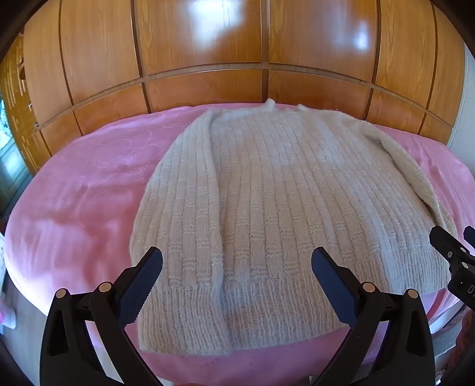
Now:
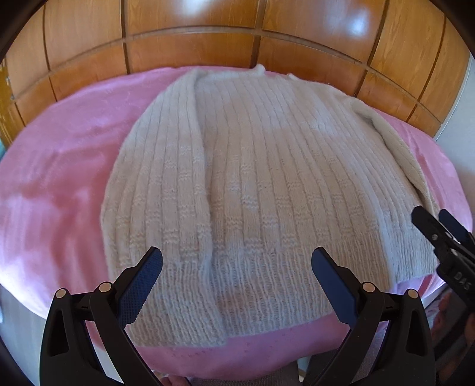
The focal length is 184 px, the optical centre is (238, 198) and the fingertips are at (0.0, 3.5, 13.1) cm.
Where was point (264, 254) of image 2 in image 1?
[268, 280]
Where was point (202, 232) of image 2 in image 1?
[215, 261]
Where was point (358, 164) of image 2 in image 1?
[363, 190]
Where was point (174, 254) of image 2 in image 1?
[191, 278]
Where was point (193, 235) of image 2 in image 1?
[207, 263]
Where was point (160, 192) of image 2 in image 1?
[181, 227]
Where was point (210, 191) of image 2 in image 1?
[223, 227]
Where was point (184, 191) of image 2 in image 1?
[201, 227]
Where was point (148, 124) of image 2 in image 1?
[170, 165]
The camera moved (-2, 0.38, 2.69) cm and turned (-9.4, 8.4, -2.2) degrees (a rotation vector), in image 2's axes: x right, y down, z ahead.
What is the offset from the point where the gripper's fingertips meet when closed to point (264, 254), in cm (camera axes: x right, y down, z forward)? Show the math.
In image 1: (268, 280)
Lens distortion: small
With the camera's turn undone = (268, 280) rotated by (9.4, -8.4, 2.2) degrees = (237, 246)
Parallax in x = 237 − 264 = -27 px
Pixels from centre = 237 − 238 = -1 px
Depth = (focal length × move right − pixels from centre × move ahead) / parallax = (184 × (-2) − (-1) × 2.69) / (-27) = (-368 − (-2.69)) / (-27) = -365.31 / (-27) = 13.5 cm
Right of the camera ≈ 2.0 cm
Down from the camera ≈ 4.3 cm
Offset = (right, down, depth) − fingertips = (2.0, 4.3, 13.5) − (0.0, 3.5, 13.1) = (2.0, 0.8, 0.4) cm
Would the fingertips close on that exact spot? maybe
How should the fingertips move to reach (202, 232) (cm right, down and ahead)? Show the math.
In image 1: (215, 261)
Lens distortion: small
With the camera's turn undone = (215, 261) rotated by (9.4, -8.4, 2.2) degrees = (187, 229)
Parallax in x = 187 − 202 = -15 px
Pixels from centre = 187 − 238 = -51 px
Depth = (focal length × move right − pixels from centre × move ahead) / parallax = (184 × (-2) − (-51) × 2.69) / (-15) = (-368 − (-137.19)) / (-15) = -230.81 / (-15) = 15.4 cm
Right of the camera ≈ -3.1 cm
Down from the camera ≈ 3.0 cm
Offset = (right, down, depth) − fingertips = (-3.1, 3.0, 15.4) − (0.0, 3.5, 13.1) = (-3.1, -0.5, 2.3) cm
Would the fingertips close on that exact spot? no
